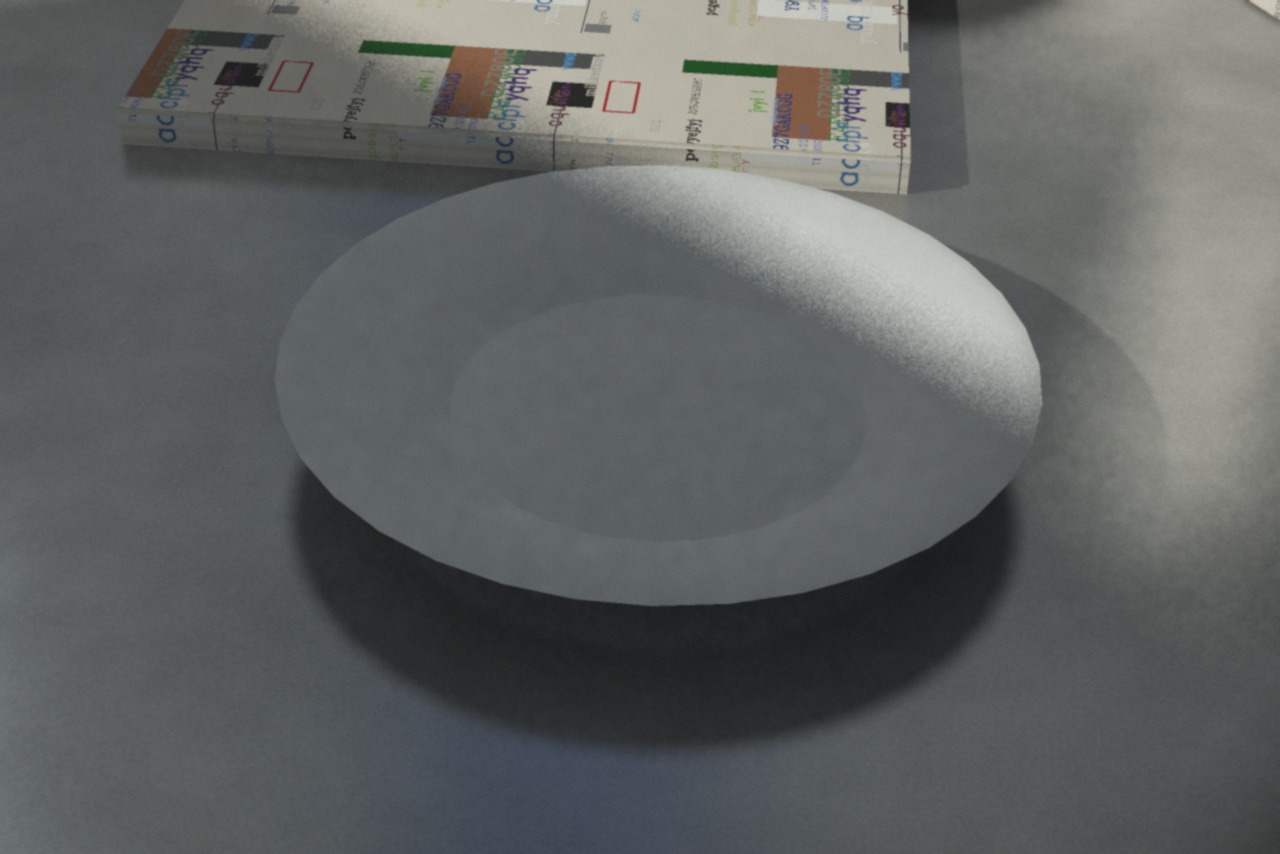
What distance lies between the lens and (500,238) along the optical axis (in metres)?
0.446

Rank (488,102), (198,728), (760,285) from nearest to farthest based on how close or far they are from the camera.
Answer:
(198,728) < (760,285) < (488,102)

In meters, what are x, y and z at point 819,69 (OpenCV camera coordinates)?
(0.045, -0.089, 0.520)

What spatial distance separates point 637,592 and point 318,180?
0.594ft

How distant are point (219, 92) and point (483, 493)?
166 millimetres

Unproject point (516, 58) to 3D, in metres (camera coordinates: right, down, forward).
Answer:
(-0.031, -0.092, 0.522)

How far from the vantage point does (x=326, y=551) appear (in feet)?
1.254

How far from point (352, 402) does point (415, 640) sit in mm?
56

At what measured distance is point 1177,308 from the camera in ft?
1.487

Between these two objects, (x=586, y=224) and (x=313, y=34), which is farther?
(x=313, y=34)

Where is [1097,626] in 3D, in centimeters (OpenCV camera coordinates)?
(8.1, 3.5, 37.0)

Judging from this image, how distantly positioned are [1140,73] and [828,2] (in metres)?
0.083

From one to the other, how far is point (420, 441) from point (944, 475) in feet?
0.322

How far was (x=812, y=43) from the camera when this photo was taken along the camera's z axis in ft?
1.744

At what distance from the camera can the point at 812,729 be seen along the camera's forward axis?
0.348 metres

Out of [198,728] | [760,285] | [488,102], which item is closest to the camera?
[198,728]

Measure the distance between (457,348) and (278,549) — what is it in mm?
64

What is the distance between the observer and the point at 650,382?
1.378ft

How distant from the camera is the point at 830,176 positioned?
0.489 metres

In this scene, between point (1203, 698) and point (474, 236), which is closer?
point (1203, 698)

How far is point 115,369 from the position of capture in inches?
16.81

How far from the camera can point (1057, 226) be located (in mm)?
480

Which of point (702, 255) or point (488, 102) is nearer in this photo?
point (702, 255)
